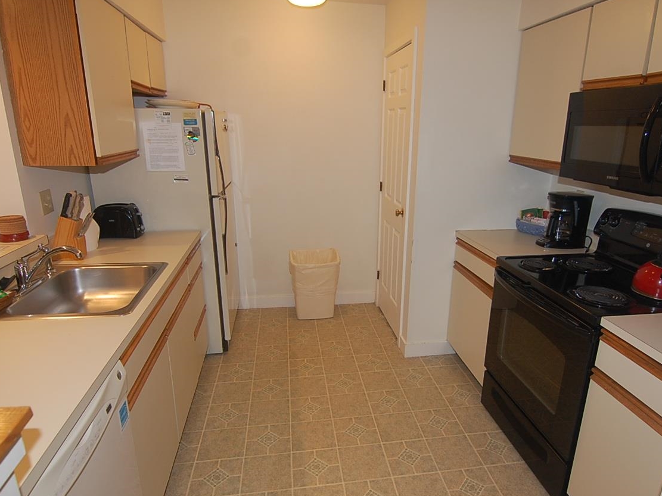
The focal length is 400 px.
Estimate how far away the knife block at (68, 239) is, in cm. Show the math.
Edge pixels: (68, 218), (68, 260)
Real size ≈ 21.2 cm
Size in pixels = 260 - 218 = 42 px
Depth = focal length * real size / size in pixels = 400 * 21.2 / 42 = 201.9 cm
